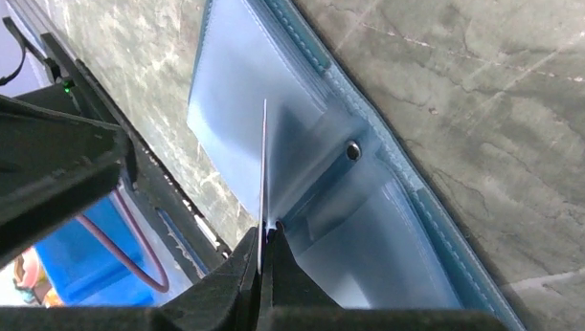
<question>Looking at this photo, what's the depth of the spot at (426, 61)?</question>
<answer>approximately 3.9 inches</answer>
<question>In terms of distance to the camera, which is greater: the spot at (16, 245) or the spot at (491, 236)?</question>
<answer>the spot at (16, 245)</answer>
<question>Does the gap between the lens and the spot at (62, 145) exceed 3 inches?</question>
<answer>yes</answer>
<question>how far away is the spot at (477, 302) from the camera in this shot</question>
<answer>approximately 4.4 inches</answer>
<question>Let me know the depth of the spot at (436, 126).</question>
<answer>approximately 4.1 inches</answer>
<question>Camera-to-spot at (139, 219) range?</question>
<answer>approximately 18.7 inches</answer>
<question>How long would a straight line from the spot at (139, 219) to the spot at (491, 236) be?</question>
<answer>approximately 17.2 inches</answer>
